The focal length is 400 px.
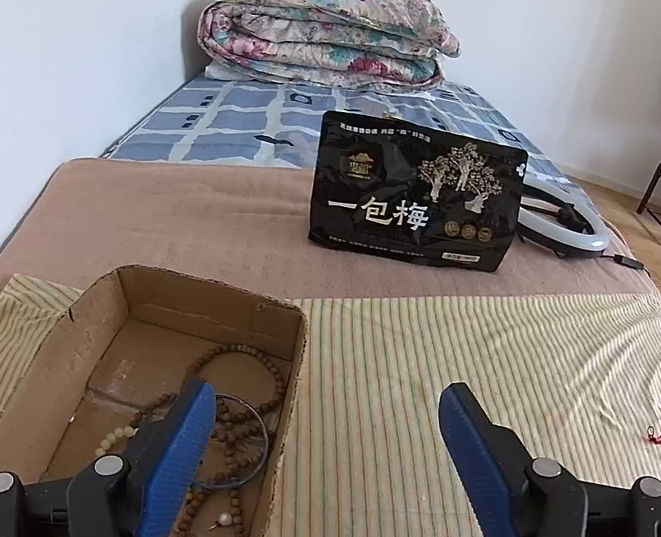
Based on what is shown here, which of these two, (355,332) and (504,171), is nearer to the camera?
(355,332)

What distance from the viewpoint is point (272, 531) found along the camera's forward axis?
0.697 feet

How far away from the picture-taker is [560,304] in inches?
16.80

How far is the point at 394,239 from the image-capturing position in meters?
0.44

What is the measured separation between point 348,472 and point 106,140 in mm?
699

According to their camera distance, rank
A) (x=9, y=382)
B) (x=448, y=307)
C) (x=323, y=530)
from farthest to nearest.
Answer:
1. (x=448, y=307)
2. (x=9, y=382)
3. (x=323, y=530)

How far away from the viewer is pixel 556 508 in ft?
0.18

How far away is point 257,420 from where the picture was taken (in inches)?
10.45

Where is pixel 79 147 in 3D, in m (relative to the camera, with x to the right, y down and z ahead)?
(-0.417, -0.208, 0.547)

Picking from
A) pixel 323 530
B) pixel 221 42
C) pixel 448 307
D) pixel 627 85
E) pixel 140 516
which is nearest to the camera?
pixel 140 516

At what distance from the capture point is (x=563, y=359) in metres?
0.35

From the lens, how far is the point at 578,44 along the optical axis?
1.32m

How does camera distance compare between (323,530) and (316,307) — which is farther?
(316,307)

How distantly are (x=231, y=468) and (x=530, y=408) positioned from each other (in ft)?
0.84

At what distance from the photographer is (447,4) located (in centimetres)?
127.4

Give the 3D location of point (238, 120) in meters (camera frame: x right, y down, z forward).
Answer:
(-0.190, -0.312, 0.776)

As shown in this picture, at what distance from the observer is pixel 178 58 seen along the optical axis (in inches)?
36.50

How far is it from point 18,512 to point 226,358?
25.6 cm

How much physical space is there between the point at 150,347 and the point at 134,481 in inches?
10.03

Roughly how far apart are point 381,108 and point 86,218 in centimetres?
77.0

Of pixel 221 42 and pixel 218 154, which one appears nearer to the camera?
pixel 218 154

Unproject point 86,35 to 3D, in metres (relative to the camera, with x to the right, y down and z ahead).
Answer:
(-0.394, -0.387, 0.474)

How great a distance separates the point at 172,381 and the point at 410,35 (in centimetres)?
105.7
